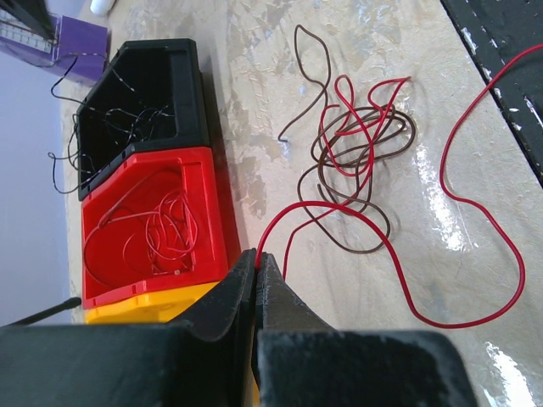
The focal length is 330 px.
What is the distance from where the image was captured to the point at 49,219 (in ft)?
2.196

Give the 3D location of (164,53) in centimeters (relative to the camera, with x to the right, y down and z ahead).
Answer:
(-11.4, -15.4, 33.1)

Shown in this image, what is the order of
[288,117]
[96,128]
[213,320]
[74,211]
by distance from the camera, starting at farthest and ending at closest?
1. [74,211]
2. [96,128]
3. [288,117]
4. [213,320]

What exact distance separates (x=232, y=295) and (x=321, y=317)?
0.163 meters

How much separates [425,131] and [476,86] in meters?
0.035

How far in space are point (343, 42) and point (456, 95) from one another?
0.315ft

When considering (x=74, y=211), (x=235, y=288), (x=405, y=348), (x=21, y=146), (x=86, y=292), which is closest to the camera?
(x=405, y=348)

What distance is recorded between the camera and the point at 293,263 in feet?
0.855

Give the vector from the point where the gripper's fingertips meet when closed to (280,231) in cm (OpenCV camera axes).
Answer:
(1.1, -0.3, 12.4)

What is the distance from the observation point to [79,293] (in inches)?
22.86

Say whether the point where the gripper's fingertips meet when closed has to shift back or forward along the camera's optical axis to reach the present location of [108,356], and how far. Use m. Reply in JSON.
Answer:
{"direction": "back", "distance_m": 0.117}

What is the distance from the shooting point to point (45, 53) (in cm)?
51.3

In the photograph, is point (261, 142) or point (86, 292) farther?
point (86, 292)

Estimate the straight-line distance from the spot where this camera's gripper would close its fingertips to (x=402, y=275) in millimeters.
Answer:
103

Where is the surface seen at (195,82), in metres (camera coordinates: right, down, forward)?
(-0.079, -0.120, 0.319)

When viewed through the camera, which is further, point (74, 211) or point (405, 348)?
point (74, 211)

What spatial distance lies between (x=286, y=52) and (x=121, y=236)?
273mm

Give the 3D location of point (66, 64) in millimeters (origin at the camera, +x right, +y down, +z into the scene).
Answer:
(-334, -226, 519)

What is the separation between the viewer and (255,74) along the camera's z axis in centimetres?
30.6

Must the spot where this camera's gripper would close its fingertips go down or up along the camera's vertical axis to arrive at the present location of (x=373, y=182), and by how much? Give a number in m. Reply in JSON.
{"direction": "up", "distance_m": 0.040}

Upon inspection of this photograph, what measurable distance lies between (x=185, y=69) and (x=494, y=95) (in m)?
0.262

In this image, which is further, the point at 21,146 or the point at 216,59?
the point at 21,146

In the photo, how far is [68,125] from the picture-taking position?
2.258ft

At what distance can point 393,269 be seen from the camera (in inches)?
8.16

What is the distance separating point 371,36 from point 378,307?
18.4 centimetres

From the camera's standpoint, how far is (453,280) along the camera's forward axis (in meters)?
0.184

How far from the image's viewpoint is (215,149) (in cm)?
33.8
